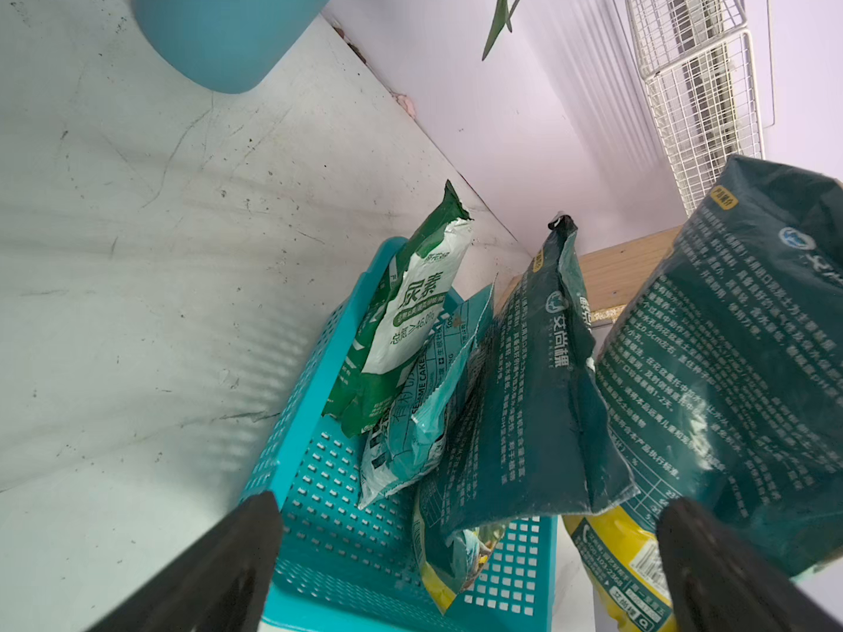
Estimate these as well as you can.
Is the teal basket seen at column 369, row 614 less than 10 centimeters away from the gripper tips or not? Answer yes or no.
no
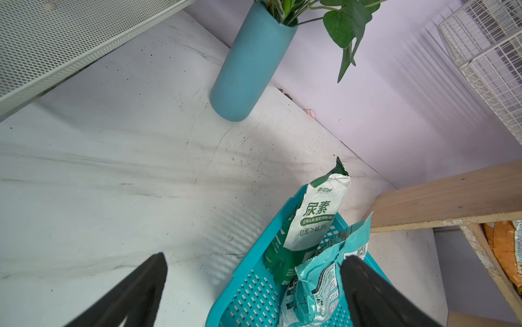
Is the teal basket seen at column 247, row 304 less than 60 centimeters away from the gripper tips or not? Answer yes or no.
yes
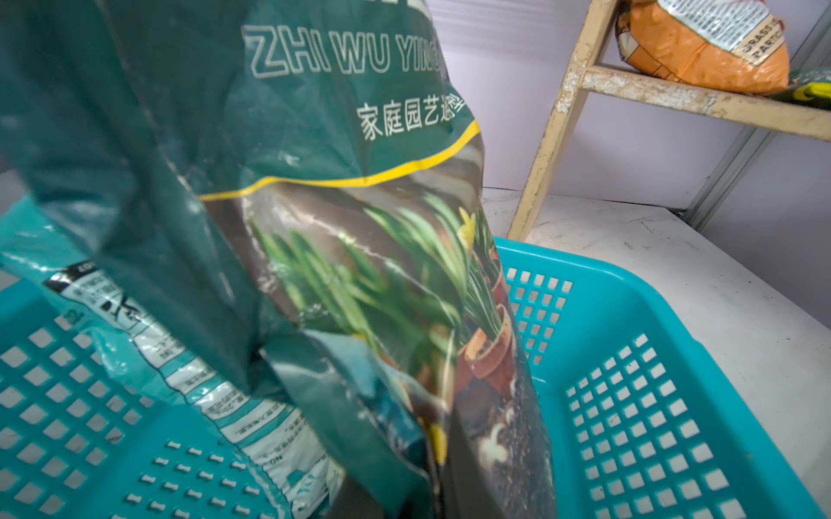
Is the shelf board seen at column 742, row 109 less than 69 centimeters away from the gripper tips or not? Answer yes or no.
yes
